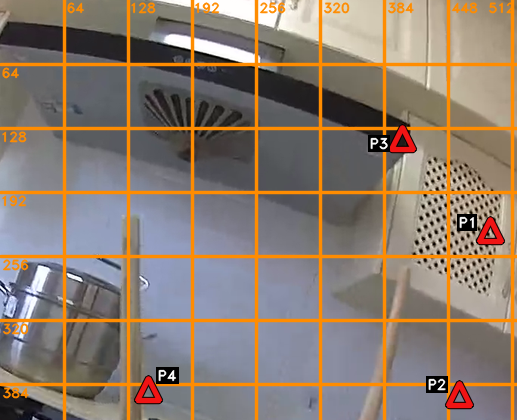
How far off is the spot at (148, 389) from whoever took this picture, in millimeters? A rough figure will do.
The spot at (148, 389) sits about 1106 mm away.
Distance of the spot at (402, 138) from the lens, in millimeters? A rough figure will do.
The camera is 877 mm from the spot at (402, 138).
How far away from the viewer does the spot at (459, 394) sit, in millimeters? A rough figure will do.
Around 1226 mm.
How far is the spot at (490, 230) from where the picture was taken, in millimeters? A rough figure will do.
About 1066 mm.
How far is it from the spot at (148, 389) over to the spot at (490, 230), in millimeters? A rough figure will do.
Roughly 971 mm.
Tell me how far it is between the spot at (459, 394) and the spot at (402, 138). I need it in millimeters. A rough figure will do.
Just about 807 mm.
